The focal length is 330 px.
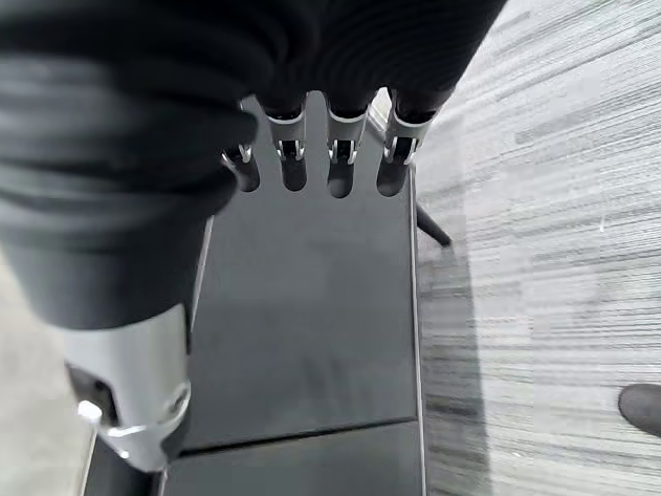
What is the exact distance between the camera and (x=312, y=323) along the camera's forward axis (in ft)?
1.042

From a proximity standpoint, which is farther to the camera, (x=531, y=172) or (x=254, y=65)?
(x=531, y=172)

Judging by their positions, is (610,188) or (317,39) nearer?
(317,39)

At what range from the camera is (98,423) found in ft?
0.245

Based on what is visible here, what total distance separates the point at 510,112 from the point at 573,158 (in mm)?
170

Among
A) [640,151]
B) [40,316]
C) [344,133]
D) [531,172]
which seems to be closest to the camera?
[40,316]

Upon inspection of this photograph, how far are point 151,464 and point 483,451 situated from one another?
0.633m

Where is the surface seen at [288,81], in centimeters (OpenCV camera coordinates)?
(-1.0, -3.9, 8.0)

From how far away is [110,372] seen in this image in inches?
2.65

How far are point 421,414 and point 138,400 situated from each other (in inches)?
16.82

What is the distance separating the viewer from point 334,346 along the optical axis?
335 millimetres

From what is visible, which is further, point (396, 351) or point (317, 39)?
point (396, 351)

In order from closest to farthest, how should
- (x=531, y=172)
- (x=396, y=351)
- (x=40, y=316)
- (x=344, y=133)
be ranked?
(x=40, y=316)
(x=344, y=133)
(x=396, y=351)
(x=531, y=172)

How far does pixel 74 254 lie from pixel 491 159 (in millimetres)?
783

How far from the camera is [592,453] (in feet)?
1.560

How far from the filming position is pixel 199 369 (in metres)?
0.227

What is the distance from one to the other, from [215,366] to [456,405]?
52.9 cm

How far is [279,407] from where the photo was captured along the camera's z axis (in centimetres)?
27.0

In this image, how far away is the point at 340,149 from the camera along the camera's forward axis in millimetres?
161

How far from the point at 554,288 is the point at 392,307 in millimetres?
324

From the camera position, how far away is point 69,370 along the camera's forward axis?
2.72 inches

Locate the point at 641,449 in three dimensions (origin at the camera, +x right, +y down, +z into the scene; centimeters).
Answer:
(41.6, 26.9, 44.5)

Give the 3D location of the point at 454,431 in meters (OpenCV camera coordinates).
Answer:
(0.222, 0.331, 0.598)
